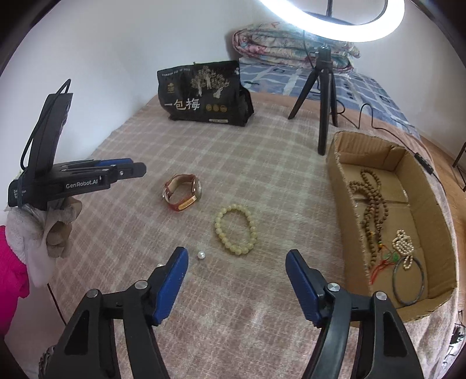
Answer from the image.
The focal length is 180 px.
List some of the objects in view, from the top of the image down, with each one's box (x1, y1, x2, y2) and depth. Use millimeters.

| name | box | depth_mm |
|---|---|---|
| black tripod | [288, 46, 338, 156] | 219 |
| black snack bag | [157, 61, 254, 127] | 328 |
| brown bead necklace | [349, 169, 389, 269] | 195 |
| red wristwatch | [162, 174, 202, 211] | 263 |
| white pearl bracelet | [215, 204, 257, 255] | 201 |

